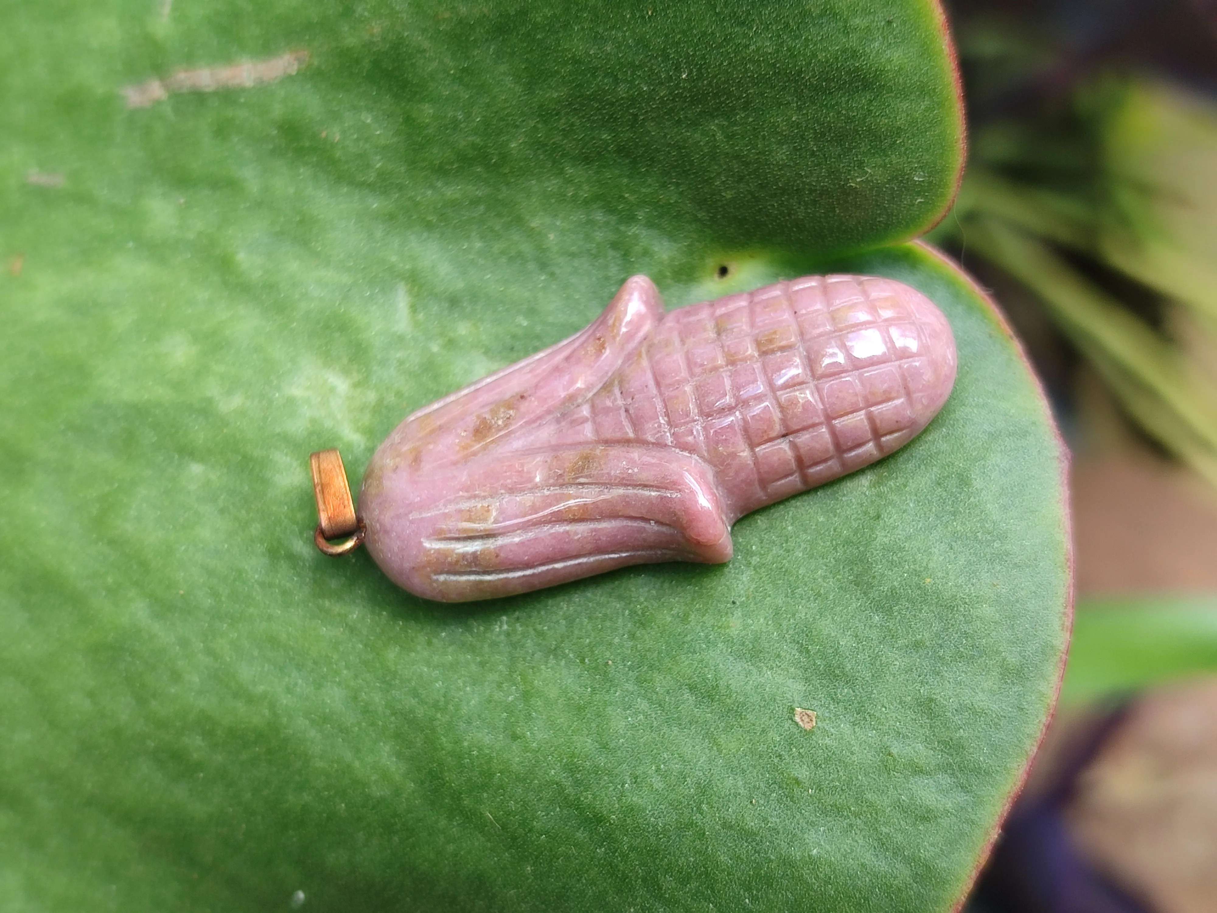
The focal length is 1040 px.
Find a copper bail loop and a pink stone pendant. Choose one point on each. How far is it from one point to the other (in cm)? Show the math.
Copper bail loop: at (334, 505), depth ≈ 7.0 cm
Pink stone pendant: at (654, 436), depth ≈ 7.2 cm
Gap in the image plane ≈ 2.2 cm
Depth gap = 7.2 − 7.0 = 0.2 cm
Distance = √(gap in the image plane² + depth gap²) = √(2.2² + 0.2²) = 2.2 cm
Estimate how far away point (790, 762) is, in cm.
7.1
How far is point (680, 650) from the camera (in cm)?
7.2
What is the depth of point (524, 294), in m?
0.08
